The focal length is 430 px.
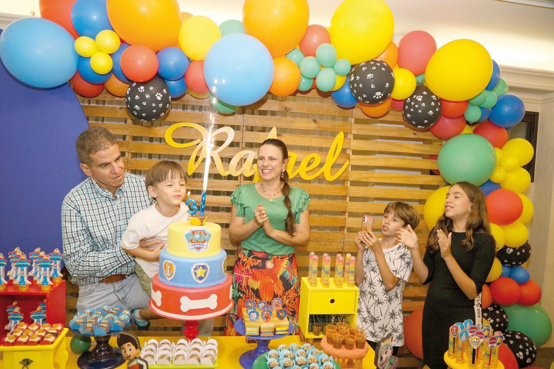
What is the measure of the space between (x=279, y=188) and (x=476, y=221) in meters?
1.41

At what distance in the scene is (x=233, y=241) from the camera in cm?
363

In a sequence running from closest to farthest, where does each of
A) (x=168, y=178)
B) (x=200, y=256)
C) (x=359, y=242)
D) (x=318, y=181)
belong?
(x=200, y=256) → (x=168, y=178) → (x=359, y=242) → (x=318, y=181)

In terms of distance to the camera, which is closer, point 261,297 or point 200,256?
point 200,256

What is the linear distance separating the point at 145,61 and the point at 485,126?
3.16m

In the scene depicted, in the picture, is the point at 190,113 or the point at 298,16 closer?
the point at 298,16

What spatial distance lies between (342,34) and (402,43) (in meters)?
0.68

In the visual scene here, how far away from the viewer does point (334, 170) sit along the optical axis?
4.25 m

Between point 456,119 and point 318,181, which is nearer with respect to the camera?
point 456,119

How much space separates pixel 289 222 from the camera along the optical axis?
312 cm

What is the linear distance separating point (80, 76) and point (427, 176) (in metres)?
3.39

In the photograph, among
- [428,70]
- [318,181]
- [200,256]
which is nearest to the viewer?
[200,256]

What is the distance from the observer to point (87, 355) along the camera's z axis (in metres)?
2.17

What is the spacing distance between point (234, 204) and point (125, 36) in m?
1.53

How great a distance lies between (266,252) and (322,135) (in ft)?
6.95

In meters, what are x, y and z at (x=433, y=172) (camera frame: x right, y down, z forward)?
(1.67, -0.13, 4.56)

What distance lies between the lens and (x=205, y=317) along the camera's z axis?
1948 mm

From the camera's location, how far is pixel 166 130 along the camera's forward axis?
3955 mm

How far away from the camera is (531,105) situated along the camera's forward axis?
16.4 feet

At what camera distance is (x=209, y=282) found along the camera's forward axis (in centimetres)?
201

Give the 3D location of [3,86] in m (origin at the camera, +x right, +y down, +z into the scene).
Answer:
(-2.26, -0.81, 3.54)

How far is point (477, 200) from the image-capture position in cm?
296

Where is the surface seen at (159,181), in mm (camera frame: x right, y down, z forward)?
(-700, -19, 2547)
